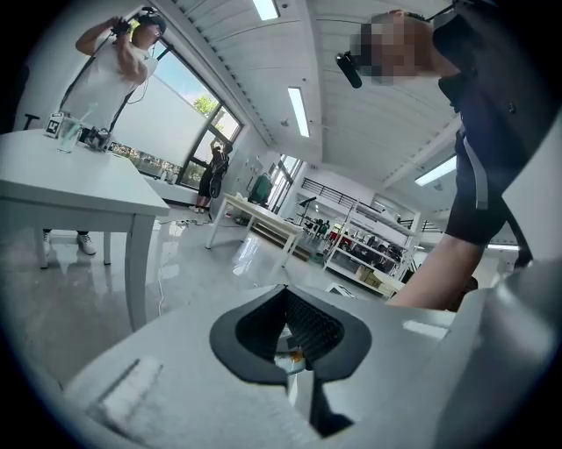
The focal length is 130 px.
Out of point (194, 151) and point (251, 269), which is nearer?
point (251, 269)

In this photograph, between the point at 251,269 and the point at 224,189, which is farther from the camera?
the point at 224,189

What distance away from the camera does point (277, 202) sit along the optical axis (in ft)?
15.90

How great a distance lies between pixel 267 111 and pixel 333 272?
4258mm

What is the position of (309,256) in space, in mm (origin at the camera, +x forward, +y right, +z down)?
(3235, 660, 926)

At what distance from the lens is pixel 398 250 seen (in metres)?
2.59

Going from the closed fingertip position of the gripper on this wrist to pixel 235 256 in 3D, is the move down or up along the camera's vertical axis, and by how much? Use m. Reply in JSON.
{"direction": "down", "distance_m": 0.451}

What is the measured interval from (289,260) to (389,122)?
3022 mm

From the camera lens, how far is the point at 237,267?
1477 mm

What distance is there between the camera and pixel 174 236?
4.418 ft

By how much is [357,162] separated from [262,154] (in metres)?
2.86

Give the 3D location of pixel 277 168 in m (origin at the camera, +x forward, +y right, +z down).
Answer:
(4.550, -0.193, -1.830)

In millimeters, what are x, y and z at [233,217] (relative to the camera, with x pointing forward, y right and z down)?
(3279, -1289, -51)

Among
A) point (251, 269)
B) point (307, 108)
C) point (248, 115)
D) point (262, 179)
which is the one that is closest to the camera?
point (251, 269)

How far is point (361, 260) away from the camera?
2.85 metres

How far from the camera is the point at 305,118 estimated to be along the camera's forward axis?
6.351 ft

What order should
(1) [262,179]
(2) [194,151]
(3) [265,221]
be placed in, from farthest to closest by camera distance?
1. (1) [262,179]
2. (2) [194,151]
3. (3) [265,221]

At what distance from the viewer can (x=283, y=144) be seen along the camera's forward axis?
391.8cm

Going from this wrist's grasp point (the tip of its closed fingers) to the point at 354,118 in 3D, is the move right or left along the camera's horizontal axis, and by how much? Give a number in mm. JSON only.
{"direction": "right", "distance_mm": 1198}

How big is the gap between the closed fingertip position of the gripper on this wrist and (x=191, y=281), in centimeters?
120.4

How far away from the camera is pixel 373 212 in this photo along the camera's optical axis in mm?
2803

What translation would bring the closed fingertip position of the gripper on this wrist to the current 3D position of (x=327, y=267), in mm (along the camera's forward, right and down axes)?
(3121, 1126, 1197)

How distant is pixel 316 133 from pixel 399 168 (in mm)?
1967

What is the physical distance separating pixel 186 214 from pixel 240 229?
1198mm

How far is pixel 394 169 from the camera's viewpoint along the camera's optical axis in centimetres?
235.6

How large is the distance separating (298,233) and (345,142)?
249.6 cm

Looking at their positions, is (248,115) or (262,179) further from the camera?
(262,179)
